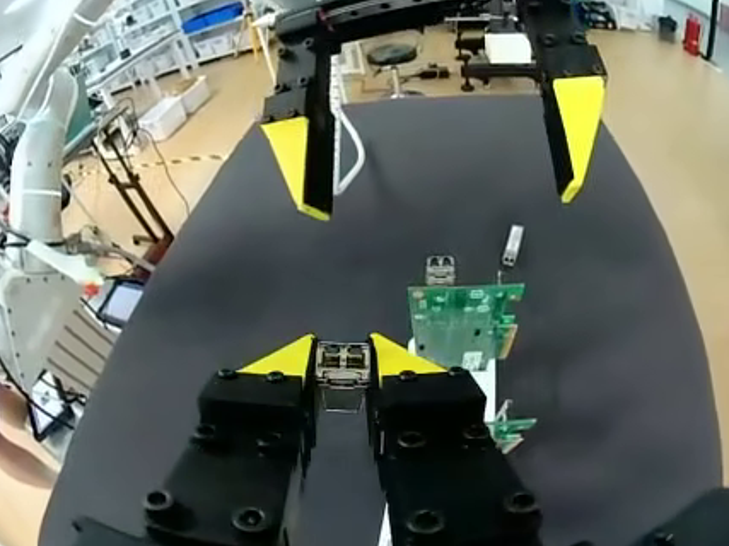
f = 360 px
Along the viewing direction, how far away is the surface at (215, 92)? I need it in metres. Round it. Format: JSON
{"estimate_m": 3.02}

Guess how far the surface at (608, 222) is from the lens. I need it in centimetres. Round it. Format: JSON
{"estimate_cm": 36}

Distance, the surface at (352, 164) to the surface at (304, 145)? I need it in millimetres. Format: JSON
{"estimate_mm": 419}

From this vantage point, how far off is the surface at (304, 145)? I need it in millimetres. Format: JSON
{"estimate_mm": 122}

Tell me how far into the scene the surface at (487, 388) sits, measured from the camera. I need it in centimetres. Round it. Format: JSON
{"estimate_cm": 29}

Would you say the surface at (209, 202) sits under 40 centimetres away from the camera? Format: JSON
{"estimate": false}

